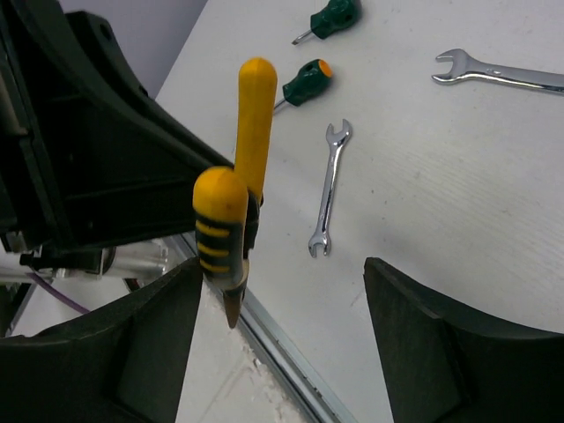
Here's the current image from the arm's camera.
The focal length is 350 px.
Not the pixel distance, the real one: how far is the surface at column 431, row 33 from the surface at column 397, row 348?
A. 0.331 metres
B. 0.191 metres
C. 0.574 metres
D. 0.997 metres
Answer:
A. 0.331 metres
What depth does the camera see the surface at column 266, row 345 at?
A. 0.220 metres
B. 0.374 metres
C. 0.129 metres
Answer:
B. 0.374 metres
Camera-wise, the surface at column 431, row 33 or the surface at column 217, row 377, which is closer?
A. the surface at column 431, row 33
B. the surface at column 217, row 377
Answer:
A. the surface at column 431, row 33
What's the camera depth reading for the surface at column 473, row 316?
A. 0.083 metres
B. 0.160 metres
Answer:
A. 0.083 metres
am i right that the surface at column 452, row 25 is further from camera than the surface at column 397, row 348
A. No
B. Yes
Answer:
B. Yes
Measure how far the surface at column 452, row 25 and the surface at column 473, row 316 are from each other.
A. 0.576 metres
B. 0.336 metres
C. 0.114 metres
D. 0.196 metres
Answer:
B. 0.336 metres
